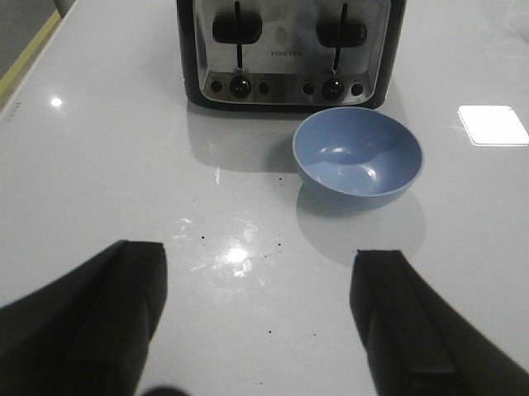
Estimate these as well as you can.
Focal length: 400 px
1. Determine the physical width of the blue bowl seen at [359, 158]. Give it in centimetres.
approximately 13.0 cm
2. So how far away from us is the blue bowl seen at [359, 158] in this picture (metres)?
approximately 0.480 m
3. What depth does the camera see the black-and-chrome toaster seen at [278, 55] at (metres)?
approximately 0.480 m
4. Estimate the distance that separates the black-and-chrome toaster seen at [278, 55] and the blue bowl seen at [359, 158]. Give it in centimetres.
approximately 15.5 cm
